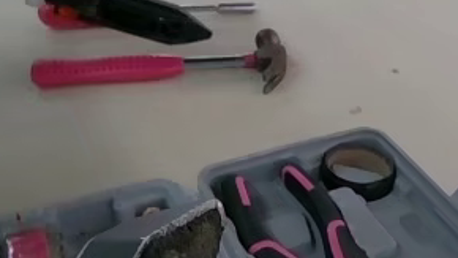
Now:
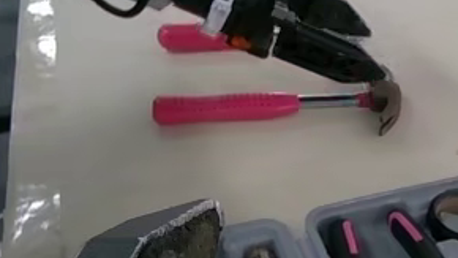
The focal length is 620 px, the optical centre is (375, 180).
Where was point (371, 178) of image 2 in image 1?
[266, 137]
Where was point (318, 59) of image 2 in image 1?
moved
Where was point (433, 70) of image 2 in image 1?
[326, 36]
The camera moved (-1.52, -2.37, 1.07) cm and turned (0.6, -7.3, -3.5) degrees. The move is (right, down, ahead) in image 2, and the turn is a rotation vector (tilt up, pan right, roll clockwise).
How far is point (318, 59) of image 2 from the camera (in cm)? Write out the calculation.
In image 1: it moved, so can't triangulate
Depth by eye ≈ 41.5 cm
